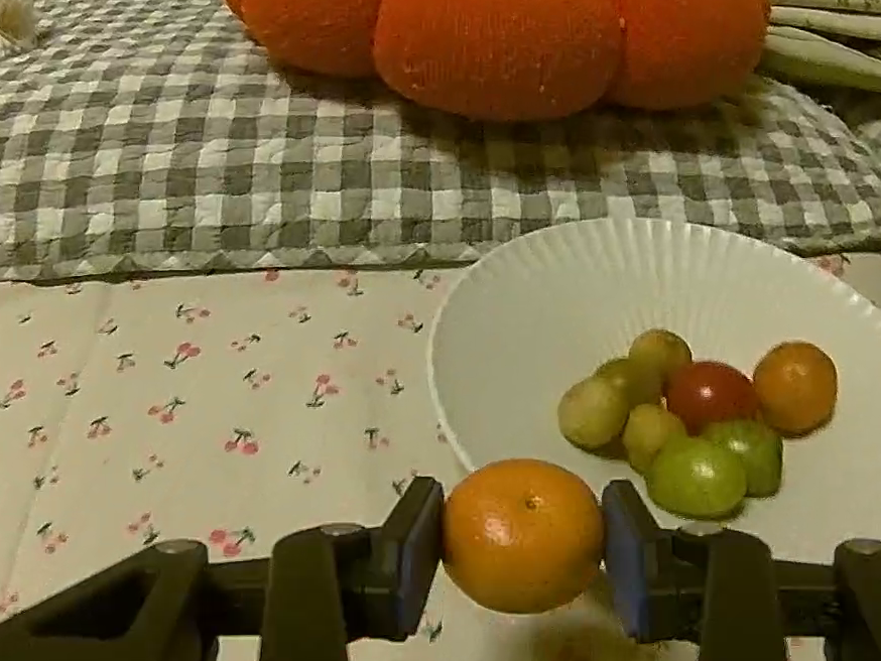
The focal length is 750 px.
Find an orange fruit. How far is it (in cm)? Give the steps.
Position in the image: (524, 535)
Edge pixels: (523, 459), (523, 613)
Apparent span = 613 − 459 = 154 px
Physical span ≈ 3.0 cm
Distance from the camera = focal length × physical span / apparent span = 750 × 3.0 / 154 = 14.6 cm
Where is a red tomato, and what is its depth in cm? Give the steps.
Position in the image: (710, 390)
Edge pixels: (666, 405), (751, 382)
Apparent span = √((751 − 666)² + (405 − 382)²) = 88 px
Physical span ≈ 3.6 cm
Distance from the camera = focal length × physical span / apparent span = 750 × 3.6 / 88 = 30.7 cm
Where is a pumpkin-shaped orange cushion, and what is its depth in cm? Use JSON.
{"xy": [519, 12], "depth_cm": 35.0}
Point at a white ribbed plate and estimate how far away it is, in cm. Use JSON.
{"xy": [558, 299], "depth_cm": 33.4}
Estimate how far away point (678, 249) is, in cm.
36.3
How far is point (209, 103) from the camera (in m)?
0.383
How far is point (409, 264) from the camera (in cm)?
37.7
